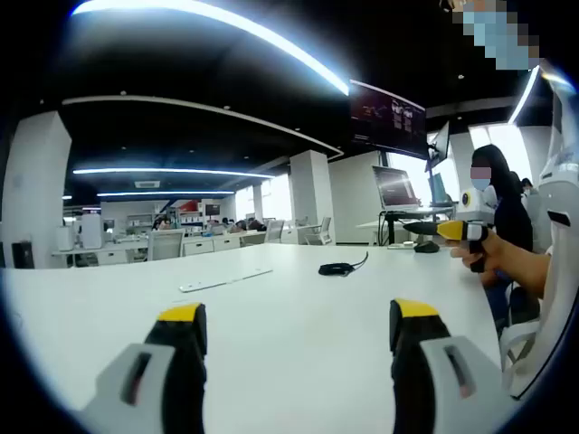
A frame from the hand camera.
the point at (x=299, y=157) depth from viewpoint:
485 centimeters
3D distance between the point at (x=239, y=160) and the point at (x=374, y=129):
467 centimeters
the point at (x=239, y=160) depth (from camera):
496 centimeters
